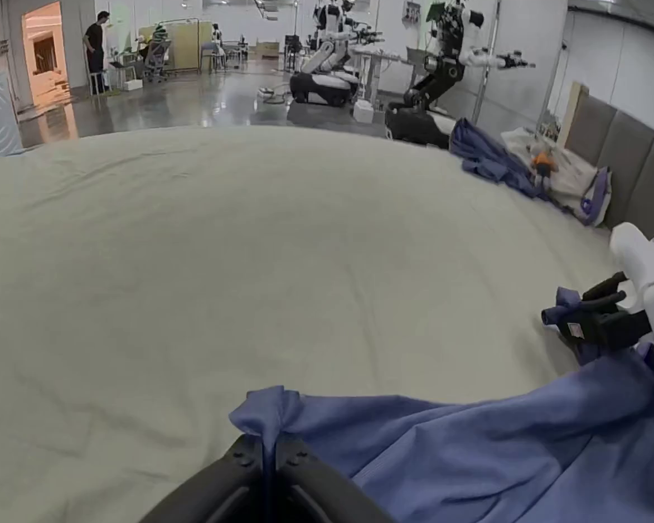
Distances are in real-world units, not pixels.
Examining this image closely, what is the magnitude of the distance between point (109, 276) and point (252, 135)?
50.7cm

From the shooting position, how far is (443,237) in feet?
1.37

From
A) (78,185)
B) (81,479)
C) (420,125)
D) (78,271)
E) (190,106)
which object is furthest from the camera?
(190,106)

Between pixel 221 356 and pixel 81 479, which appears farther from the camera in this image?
pixel 221 356

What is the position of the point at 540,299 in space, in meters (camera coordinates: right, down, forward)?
(0.278, 0.038, 0.355)

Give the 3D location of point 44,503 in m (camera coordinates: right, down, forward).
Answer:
(-0.161, 0.141, 0.094)

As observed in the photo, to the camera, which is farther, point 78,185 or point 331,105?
point 331,105

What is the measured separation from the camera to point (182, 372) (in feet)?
0.65

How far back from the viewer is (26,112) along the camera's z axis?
145.71 inches

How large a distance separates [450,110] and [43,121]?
18.370ft

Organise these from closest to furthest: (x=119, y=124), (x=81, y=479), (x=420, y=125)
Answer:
(x=81, y=479)
(x=420, y=125)
(x=119, y=124)

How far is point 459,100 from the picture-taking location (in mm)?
3234

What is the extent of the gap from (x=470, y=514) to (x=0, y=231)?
61.2 cm

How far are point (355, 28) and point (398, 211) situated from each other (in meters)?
3.78

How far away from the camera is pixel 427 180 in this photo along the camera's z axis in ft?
1.96

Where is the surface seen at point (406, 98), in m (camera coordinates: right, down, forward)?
(0.662, -1.276, 2.283)

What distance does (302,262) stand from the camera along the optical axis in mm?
321

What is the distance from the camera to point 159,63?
15.398 feet

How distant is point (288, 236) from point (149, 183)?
0.829 ft

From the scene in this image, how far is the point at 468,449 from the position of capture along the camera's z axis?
0.502 ft

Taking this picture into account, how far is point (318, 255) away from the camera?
1.096 feet

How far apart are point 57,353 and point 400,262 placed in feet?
1.14

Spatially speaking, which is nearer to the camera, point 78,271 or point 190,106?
point 78,271
